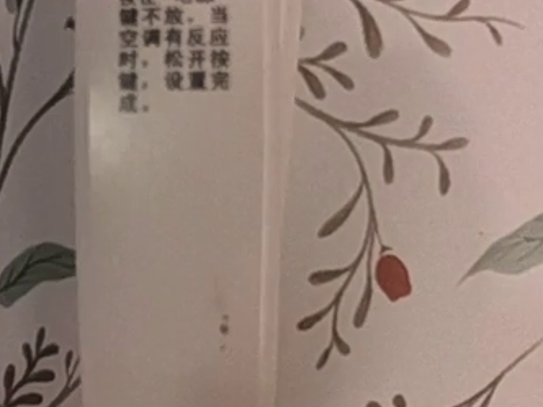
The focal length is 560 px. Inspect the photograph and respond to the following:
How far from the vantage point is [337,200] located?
0.115m

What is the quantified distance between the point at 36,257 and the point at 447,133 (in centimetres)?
9.1

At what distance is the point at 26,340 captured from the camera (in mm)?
114

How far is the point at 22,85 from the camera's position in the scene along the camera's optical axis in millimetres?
107

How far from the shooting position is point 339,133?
0.113m

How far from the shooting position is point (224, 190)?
0.241 ft

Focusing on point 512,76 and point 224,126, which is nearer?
point 224,126

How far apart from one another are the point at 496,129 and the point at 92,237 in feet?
0.287

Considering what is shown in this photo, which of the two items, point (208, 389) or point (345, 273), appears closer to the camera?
point (208, 389)

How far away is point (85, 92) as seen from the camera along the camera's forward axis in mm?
70

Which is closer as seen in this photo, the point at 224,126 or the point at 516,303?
the point at 224,126

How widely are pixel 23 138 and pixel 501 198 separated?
104 mm

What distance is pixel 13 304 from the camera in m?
0.113

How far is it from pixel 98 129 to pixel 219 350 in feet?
0.113

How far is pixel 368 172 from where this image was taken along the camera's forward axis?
11.4 centimetres

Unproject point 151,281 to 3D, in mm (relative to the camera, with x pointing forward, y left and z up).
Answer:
(74, 16, -11)

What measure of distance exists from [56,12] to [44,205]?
4.1 cm

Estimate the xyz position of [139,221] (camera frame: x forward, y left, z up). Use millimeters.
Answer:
(73, 17, -2)

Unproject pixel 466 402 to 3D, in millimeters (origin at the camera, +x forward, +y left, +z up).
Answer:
(124, -48, -47)

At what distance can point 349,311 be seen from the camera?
0.387 feet

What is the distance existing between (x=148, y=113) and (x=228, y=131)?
0.036ft
